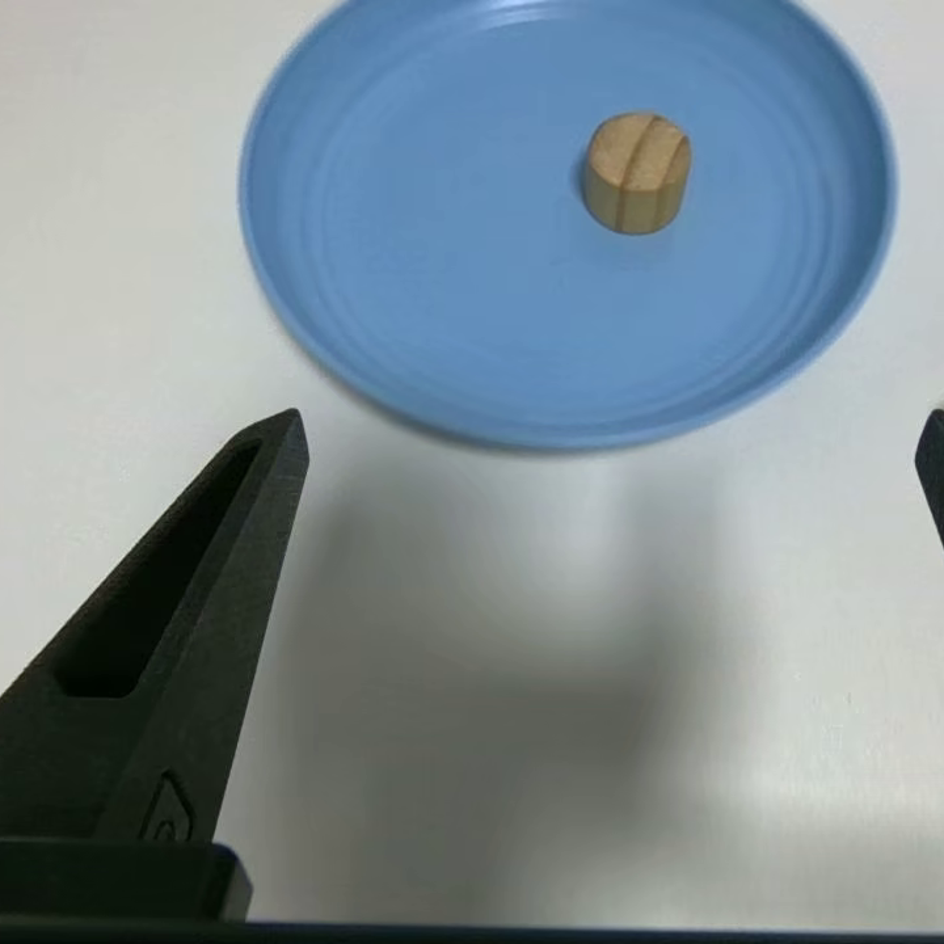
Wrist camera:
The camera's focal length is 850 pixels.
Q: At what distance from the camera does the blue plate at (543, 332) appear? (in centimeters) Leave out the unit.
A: 26.4
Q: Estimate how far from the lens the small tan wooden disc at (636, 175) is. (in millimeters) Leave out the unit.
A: 258
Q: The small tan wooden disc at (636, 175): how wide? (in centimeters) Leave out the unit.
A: 3.1
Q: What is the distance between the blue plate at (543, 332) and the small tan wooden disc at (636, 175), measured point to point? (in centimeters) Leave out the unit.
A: 5.5
